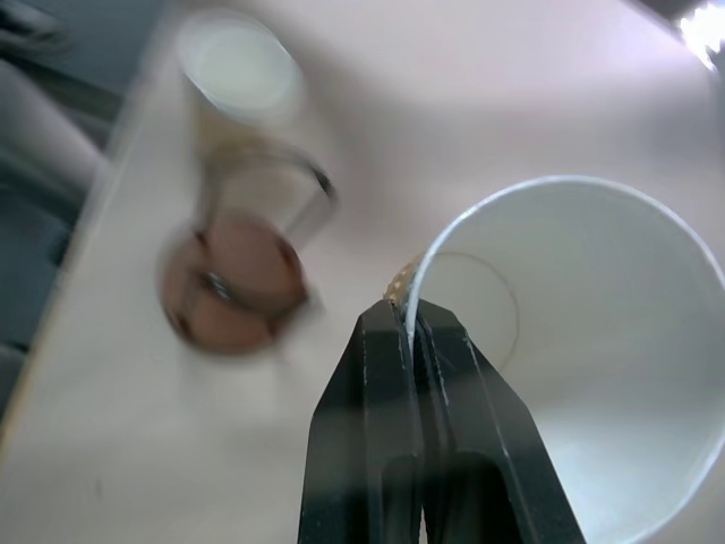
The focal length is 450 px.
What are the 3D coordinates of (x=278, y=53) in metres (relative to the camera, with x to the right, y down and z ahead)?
(-0.052, -0.146, 0.297)

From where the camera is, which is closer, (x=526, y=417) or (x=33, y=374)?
(x=526, y=417)

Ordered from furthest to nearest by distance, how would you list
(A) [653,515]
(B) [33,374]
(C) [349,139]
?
(C) [349,139], (B) [33,374], (A) [653,515]

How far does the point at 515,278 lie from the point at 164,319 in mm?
246

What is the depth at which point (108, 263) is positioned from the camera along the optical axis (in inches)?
11.83

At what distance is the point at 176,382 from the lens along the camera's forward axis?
0.296m

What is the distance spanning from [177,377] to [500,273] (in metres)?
0.237

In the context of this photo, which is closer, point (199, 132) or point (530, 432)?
point (530, 432)

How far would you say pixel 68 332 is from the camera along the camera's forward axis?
28.2 centimetres

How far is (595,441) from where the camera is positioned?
10.7cm

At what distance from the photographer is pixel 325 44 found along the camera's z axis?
1.414 ft

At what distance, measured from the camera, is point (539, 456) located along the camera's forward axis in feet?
0.199

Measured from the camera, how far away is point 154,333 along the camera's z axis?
29.9 centimetres

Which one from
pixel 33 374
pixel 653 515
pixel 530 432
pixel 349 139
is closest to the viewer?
pixel 530 432

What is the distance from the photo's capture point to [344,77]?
1.407 feet

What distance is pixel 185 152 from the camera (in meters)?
0.344

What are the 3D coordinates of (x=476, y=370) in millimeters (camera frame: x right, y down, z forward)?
(18, 15, 68)

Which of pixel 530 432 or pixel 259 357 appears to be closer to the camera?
pixel 530 432

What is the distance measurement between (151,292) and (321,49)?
0.280 m

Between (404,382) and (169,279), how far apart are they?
276 millimetres

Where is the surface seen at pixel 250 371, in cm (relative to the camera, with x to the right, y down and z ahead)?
(-7.5, 7.1, 31.6)

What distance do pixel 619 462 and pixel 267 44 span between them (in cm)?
30.0

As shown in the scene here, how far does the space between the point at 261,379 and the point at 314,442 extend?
26.8 centimetres
